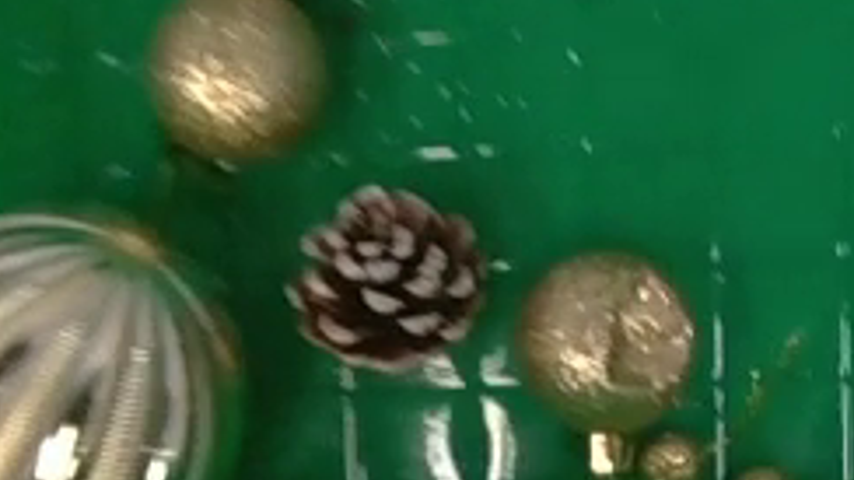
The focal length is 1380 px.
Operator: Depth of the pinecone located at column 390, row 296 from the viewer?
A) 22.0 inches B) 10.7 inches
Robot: B
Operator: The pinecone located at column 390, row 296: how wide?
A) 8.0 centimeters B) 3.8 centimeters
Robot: B
